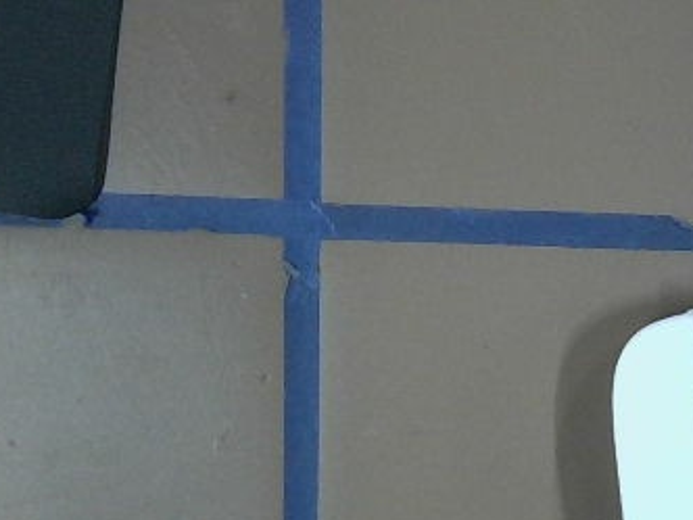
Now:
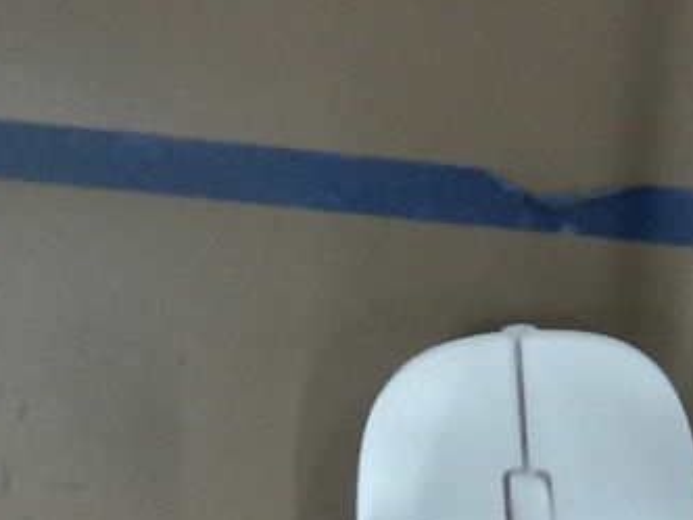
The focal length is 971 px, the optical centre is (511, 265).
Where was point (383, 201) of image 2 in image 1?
[609, 239]
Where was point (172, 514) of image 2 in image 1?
[478, 444]
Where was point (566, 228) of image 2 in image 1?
out of view
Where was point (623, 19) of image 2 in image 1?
out of view
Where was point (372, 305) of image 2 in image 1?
[603, 303]
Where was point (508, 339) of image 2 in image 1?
out of view
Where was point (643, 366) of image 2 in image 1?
out of view
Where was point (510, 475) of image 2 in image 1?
out of view
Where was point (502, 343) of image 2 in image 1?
out of view
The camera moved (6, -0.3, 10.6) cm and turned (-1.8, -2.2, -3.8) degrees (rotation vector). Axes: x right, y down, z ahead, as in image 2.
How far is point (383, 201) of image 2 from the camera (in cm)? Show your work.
Match in image 1: (609, 239)
Lens distortion: small
With the camera's turn undone = (609, 239) rotated by (1.8, 2.2, 3.8) degrees = (649, 216)
Shift in x = 649 - 383 = 266 px
Pixels from centre = 649 - 511 = 138 px
Depth = (focal length * move right - pixels from centre * move ahead) / shift = (971 * 6 - 138 * 10.6) / 266 = (5826 - 1462.8) / 266 = 4363.2 / 266 = 16.4 cm
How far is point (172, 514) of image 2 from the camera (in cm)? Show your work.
Match in image 1: (478, 444)
Lens distortion: small
With the camera's turn undone = (478, 444) rotated by (1.8, 2.2, 3.8) degrees = (505, 411)
Shift in x = 505 - 172 = 333 px
Pixels from centre = 505 - 511 = -6 px
Depth = (focal length * move right - pixels from centre * move ahead) / shift = (971 * 6 - (-6) * 10.6) / 333 = (5826 - (-63.6)) / 333 = 5889.6 / 333 = 17.7 cm
